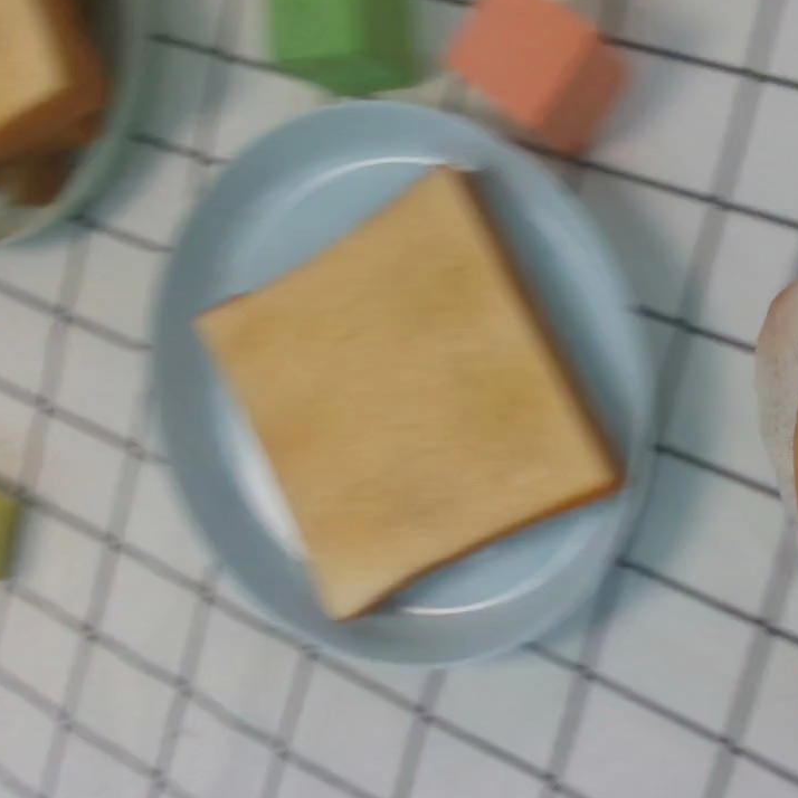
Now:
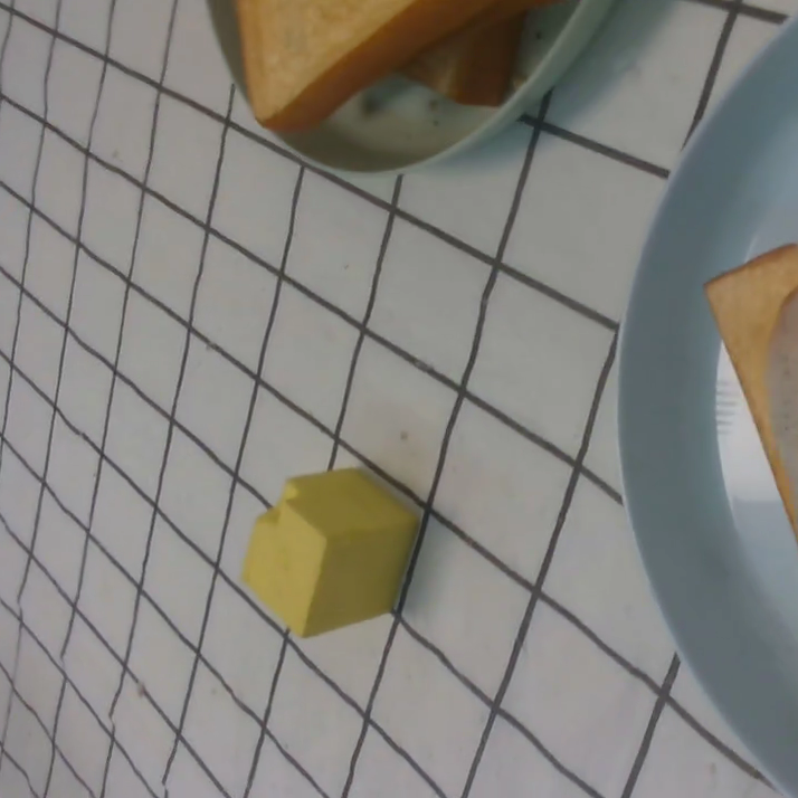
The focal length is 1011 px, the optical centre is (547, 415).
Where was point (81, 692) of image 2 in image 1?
out of view
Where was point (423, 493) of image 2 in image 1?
[14, 486]
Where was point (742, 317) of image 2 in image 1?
[221, 339]
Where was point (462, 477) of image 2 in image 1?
[45, 469]
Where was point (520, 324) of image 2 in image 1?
[82, 354]
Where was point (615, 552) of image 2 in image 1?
[158, 501]
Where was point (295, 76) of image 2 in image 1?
out of view
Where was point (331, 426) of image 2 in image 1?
out of view
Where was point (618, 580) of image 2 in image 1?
[161, 520]
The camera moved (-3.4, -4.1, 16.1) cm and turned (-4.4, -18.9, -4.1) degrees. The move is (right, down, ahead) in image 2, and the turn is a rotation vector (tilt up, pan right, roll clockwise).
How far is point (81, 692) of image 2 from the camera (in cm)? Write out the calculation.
In image 1: out of view, so can't triangulate
Estimated depth ≈ 48.7 cm
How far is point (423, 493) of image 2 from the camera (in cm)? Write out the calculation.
In image 1: (14, 486)
Lens distortion: small
Corrected for the turn = (14, 486) rotated by (4.4, 18.9, 4.1) degrees = (388, 381)
Shift in y = 381 - 493 = -112 px
Pixels from centre = 381 - 415 = -34 px
Depth = (focal length * move down - pixels from centre * move ahead) / shift = (1011 * (-4.1) - (-34) * 16.1) / (-112) = (-4145.1 - (-547.4)) / (-112) = -3597.7 / (-112) = 32.1 cm
